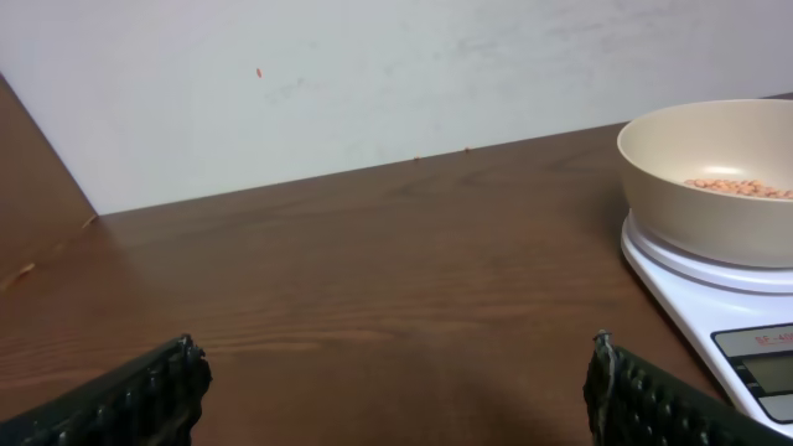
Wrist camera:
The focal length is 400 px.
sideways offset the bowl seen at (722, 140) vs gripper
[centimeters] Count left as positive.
-27.4
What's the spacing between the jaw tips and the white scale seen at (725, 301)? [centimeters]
26.7
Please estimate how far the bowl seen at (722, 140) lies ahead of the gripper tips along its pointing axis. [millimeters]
264
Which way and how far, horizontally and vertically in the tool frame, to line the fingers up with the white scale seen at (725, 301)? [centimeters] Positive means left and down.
-21.1, 8.6
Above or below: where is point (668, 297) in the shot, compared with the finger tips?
above
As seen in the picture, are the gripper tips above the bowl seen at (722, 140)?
no
